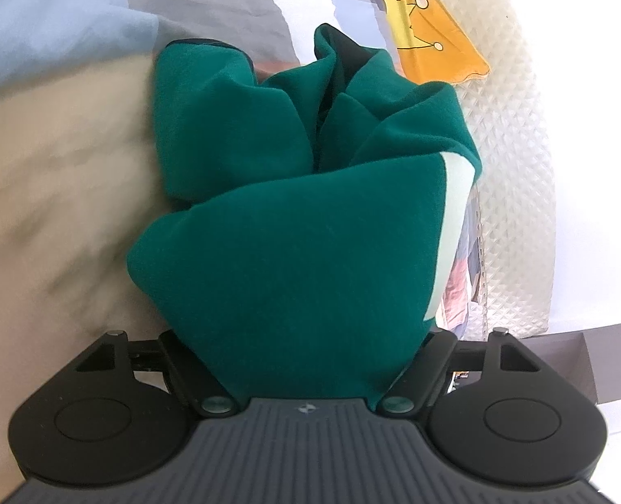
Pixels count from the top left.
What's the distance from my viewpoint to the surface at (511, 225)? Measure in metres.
1.045

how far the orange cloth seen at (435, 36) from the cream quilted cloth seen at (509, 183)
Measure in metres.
0.604

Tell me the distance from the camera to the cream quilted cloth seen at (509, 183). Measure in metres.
0.979

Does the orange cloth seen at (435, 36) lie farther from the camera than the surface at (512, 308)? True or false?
False.

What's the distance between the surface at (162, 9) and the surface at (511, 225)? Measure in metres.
1.282

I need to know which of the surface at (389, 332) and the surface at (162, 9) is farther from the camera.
surface at (162, 9)

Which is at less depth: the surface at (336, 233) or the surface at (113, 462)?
surface at (113, 462)

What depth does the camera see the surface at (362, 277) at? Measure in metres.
0.080

